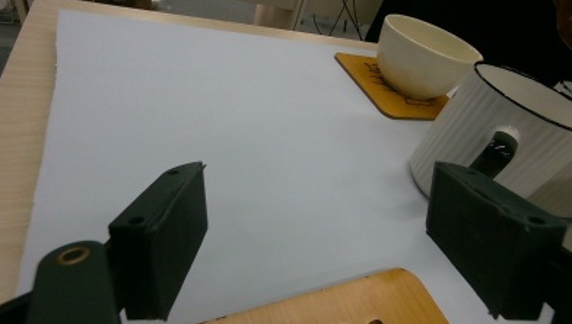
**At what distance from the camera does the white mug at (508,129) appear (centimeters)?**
19.0 centimeters.

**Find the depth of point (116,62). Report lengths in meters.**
0.272 meters.

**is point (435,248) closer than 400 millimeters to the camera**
Yes.

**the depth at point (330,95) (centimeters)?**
33.7 centimeters.

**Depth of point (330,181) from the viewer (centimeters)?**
23.6 centimeters.

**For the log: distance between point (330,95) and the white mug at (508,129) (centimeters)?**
17.9 centimeters.

